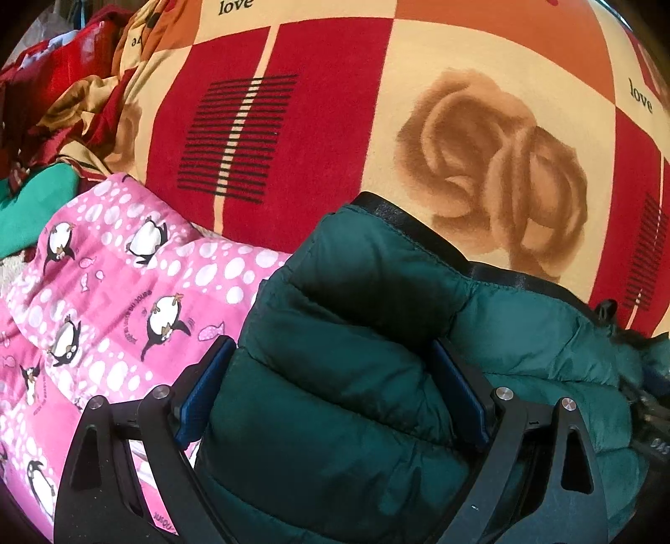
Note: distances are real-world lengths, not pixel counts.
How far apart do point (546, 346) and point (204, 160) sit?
0.318 m

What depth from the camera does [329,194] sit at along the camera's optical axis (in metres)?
0.210

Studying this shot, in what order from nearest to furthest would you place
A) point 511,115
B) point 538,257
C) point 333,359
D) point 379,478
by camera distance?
point 379,478 → point 333,359 → point 511,115 → point 538,257

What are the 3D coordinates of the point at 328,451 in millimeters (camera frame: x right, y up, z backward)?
(-1, -59, -72)

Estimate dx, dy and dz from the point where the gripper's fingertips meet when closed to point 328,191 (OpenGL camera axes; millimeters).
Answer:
(-3, 105, -80)

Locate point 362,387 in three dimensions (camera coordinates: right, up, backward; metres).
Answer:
(0.011, -0.042, -0.090)

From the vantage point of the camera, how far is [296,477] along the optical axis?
6.4 cm

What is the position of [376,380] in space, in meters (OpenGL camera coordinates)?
(0.017, -0.040, -0.092)

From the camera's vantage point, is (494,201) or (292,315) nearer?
(292,315)

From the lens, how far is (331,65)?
18.4cm

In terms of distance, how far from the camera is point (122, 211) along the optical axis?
20.5cm

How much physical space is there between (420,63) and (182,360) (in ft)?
0.976

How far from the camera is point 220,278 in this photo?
0.190 meters

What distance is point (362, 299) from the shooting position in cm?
11.0

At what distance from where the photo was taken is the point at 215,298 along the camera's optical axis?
17.9 centimetres

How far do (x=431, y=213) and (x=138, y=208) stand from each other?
0.962 feet

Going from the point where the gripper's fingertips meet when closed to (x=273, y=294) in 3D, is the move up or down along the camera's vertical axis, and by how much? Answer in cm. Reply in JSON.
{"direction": "up", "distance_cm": 2.6}

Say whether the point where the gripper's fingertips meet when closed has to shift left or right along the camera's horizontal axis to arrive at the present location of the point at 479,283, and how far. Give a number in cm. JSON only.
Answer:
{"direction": "right", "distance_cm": 7.2}

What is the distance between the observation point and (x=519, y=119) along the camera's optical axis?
0.481ft

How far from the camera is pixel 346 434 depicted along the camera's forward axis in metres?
0.078

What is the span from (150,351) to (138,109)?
33.2 centimetres

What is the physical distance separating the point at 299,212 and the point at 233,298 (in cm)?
9.3

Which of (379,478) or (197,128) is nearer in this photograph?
(379,478)

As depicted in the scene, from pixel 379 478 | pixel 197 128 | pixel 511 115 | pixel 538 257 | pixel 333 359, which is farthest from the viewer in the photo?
pixel 197 128

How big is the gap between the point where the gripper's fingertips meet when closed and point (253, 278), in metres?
0.093

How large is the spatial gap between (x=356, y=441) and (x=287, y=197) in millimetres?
197

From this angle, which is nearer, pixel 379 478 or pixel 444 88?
pixel 379 478
